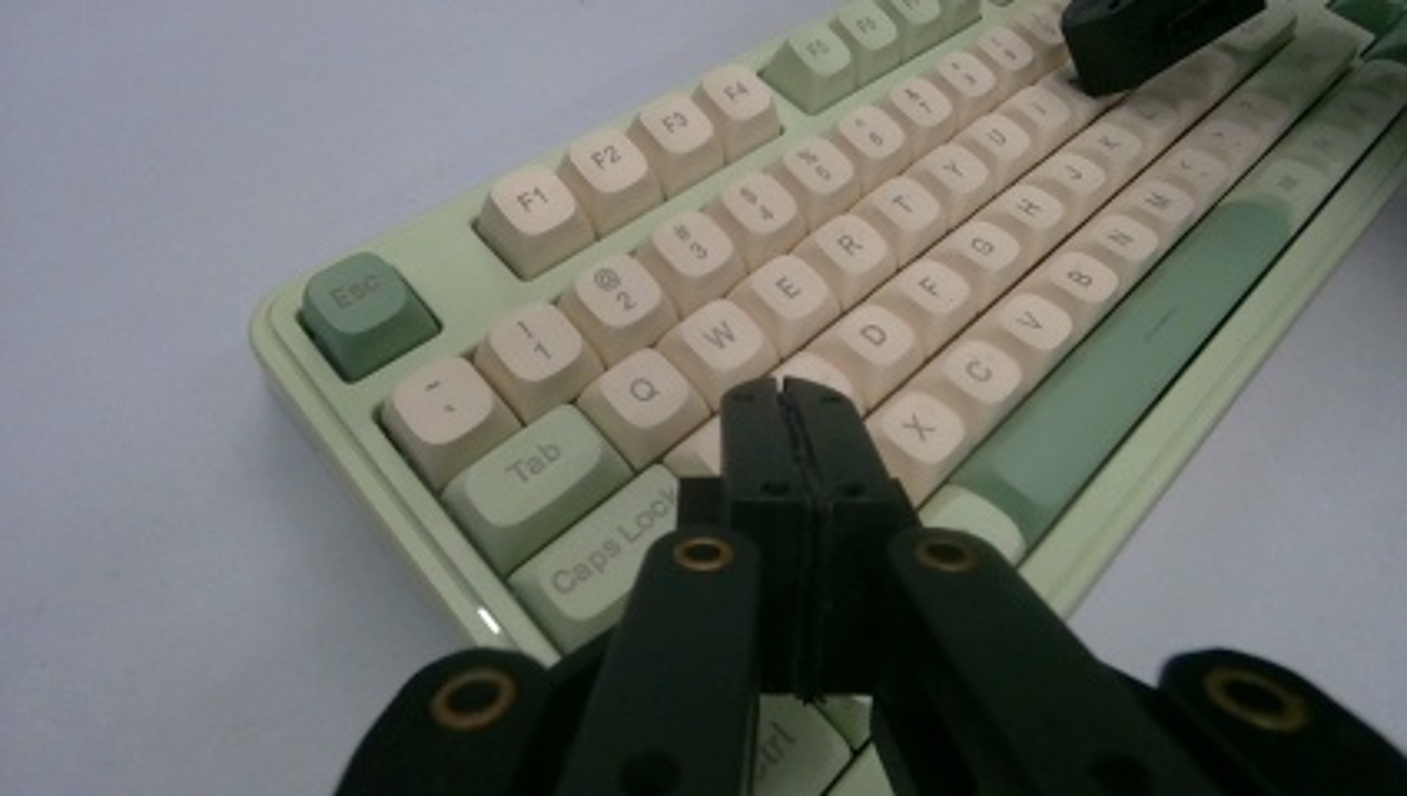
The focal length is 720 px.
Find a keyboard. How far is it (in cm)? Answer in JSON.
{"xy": [930, 233], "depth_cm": 16.0}
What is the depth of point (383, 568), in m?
0.140
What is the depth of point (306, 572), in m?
0.138
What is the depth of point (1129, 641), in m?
0.142
